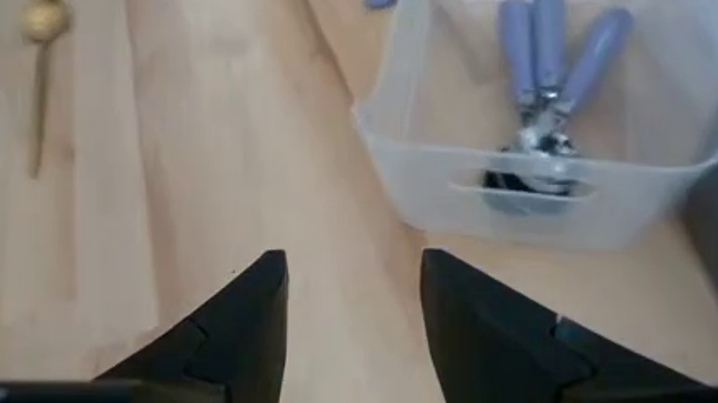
### Who's closer to the camera, the point at (437,160) or the point at (154,313)?
[a] the point at (437,160) [b] the point at (154,313)
a

### Who's closer to the camera, the point at (582,112) or the point at (119,79)?
[a] the point at (119,79) [b] the point at (582,112)
b

### Who's closer to the camera, the point at (715,368) or the point at (510,84)?
[a] the point at (510,84) [b] the point at (715,368)
b

### How far away does the point at (84,119) sit from the point where this was shot?
[a] 8.0 cm [b] 35.6 cm [c] 74.8 cm [d] 16.9 cm
b

### how far is it the point at (437,160) to the point at (715,368)
[a] 52.6 cm [b] 22.1 cm [c] 34.1 cm [d] 14.4 cm
d

### I need the actual distance from the point at (510,84) to the point at (582,112), not the on-screen one.
[a] 6.4 cm [b] 4.2 cm
b

